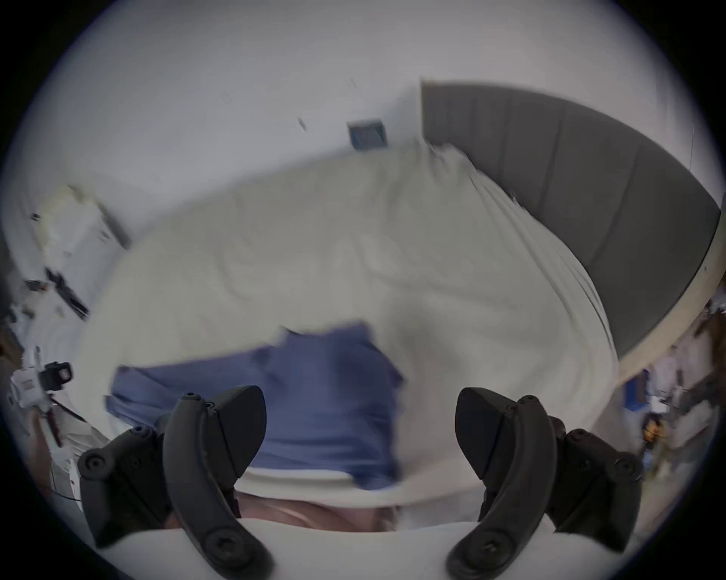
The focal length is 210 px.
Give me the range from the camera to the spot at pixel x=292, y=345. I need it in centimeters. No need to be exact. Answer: 29 cm
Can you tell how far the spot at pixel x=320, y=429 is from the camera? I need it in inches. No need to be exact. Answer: 9 in
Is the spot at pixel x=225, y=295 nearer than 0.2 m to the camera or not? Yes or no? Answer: No
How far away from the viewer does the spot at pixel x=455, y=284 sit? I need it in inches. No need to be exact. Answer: 12 in
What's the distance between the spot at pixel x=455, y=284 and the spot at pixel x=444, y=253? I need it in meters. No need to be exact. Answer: 0.07 m
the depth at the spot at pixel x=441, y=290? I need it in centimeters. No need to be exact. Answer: 31 cm
